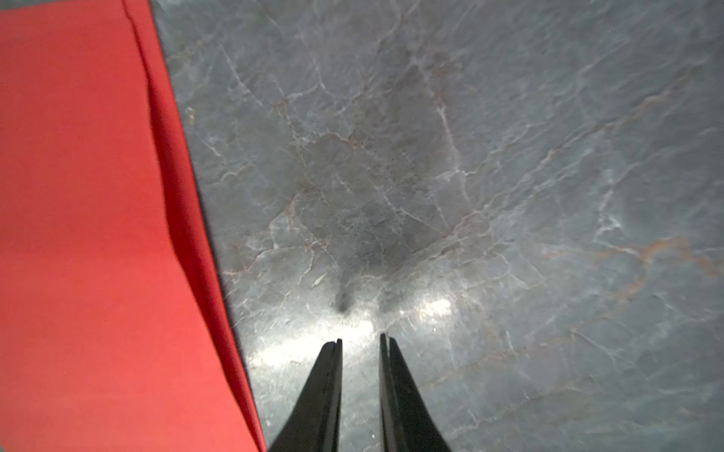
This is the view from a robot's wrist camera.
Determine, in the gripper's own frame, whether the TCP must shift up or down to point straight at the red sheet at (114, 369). Shift down.
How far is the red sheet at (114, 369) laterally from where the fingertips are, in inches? About 4.8 inches left, I think.
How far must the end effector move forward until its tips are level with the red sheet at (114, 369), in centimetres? Around 1.8 centimetres forward.
